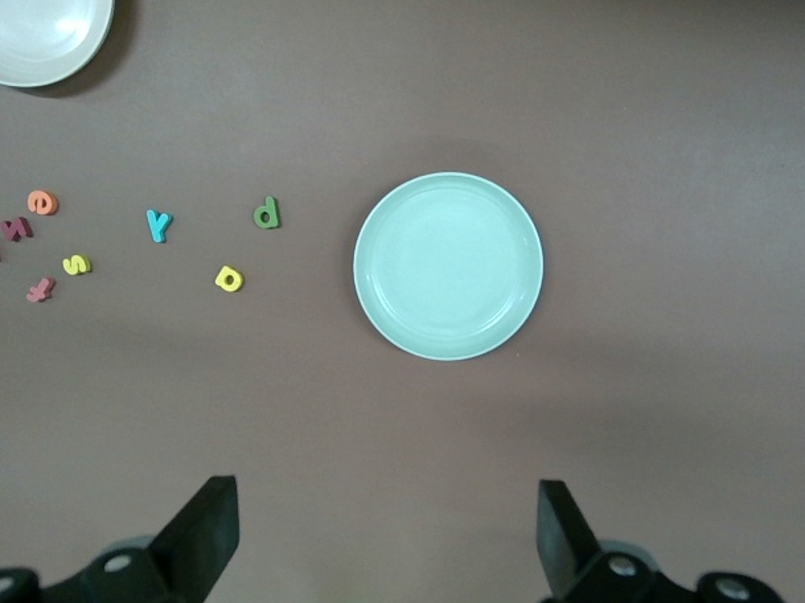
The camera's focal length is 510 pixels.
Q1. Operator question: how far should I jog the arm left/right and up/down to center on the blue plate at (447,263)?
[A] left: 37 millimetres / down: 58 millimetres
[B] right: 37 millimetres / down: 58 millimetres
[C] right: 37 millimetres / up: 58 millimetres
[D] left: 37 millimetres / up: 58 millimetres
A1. C

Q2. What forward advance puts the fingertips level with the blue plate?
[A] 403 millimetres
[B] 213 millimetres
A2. A

